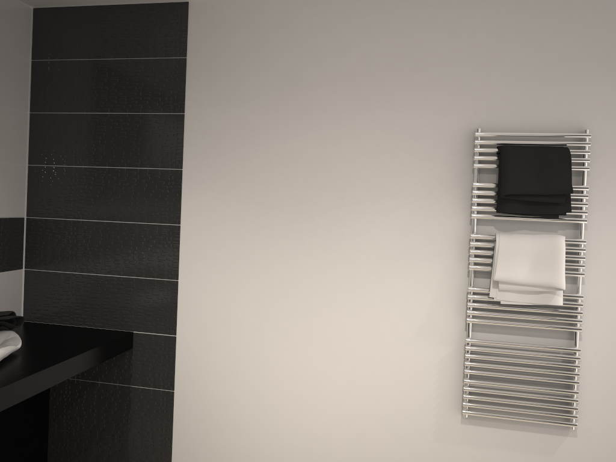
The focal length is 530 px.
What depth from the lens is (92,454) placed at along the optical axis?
2.79 m

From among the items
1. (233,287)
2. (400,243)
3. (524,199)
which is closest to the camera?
(524,199)

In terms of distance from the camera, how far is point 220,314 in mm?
2643

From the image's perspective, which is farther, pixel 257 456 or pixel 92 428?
pixel 92 428

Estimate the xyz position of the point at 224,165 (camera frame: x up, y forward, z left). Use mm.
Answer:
(236, 2634, 412)

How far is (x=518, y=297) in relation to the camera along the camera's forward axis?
229 cm

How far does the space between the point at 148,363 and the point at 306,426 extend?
2.83 ft

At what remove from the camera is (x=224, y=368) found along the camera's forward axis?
2.64m

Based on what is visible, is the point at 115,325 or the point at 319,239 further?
the point at 115,325

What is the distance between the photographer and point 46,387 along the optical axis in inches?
82.8

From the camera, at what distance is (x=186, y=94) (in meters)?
2.67

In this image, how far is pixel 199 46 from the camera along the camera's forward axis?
105 inches

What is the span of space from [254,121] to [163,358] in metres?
1.28

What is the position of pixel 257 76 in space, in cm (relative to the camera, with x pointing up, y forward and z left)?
(67, 260, 25)

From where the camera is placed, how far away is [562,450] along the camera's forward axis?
7.62 ft

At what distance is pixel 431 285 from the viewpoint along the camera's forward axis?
243 cm

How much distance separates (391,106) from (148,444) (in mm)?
2071

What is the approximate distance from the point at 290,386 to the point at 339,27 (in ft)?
5.66

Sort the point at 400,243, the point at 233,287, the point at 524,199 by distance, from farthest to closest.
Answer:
the point at 233,287 → the point at 400,243 → the point at 524,199

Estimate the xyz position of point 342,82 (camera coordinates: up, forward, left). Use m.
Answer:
(0.62, 2.51, -0.16)

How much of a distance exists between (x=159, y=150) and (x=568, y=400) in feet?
7.27

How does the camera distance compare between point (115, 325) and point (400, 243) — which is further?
point (115, 325)

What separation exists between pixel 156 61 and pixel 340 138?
103 cm
